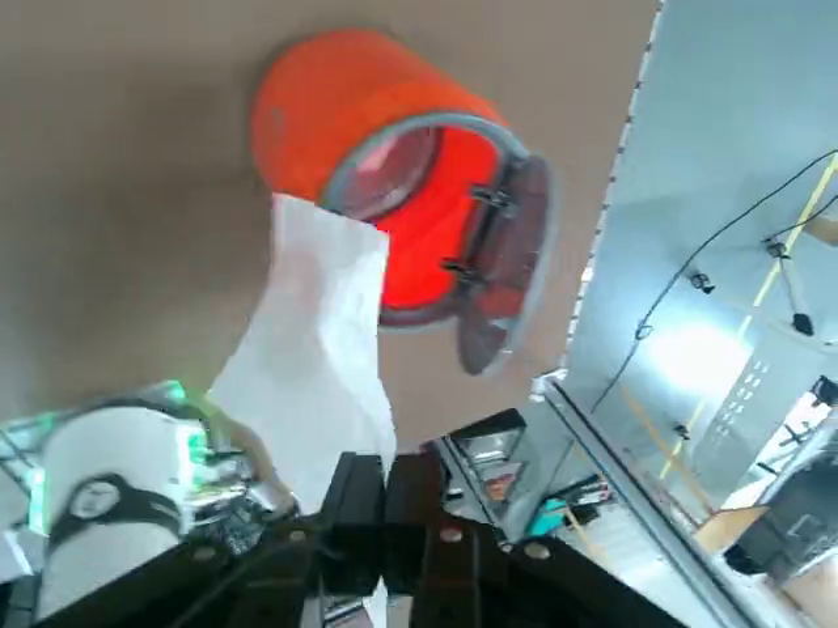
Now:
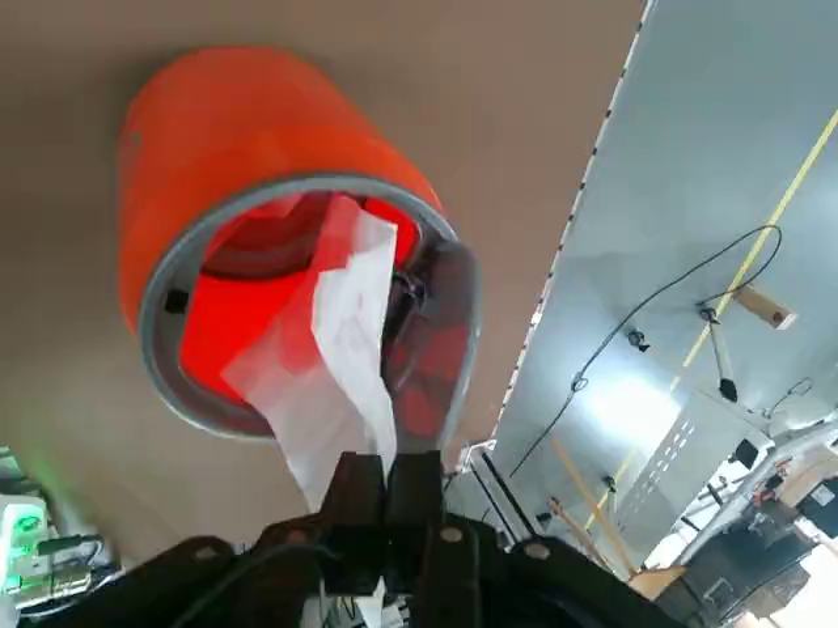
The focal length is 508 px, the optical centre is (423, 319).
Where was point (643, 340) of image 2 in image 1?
[707, 282]
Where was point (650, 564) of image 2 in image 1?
[728, 506]
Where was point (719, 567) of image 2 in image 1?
[802, 504]
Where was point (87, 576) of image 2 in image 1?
[239, 484]
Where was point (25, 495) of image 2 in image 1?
[190, 419]
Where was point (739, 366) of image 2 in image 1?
[814, 300]
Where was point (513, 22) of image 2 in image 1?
out of view
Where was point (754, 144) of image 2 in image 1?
[820, 61]
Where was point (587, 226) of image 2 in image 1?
[640, 170]
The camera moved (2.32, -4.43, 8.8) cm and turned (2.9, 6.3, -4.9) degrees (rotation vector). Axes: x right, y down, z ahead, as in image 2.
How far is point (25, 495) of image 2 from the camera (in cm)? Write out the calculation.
Same point in image 1: (190, 419)
Lens distortion: small
Without the rotation = (190, 419) rotated by (-2.9, -6.3, 4.9) degrees = (106, 429)
Shift in x = 106 - 25 = 81 px
Pixels from centre = 106 - 423 = -317 px
Depth = (focal length × move right - pixels from centre × move ahead) / shift = (508 × 2.32 - (-317) × 8.8) / 81 = (1178.56 - (-2789.6)) / 81 = 3968.16 / 81 = 49.0 cm
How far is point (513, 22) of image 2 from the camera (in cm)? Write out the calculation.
Same point in image 1: out of view, so can't triangulate
Depth by eye ≈ 40.9 cm
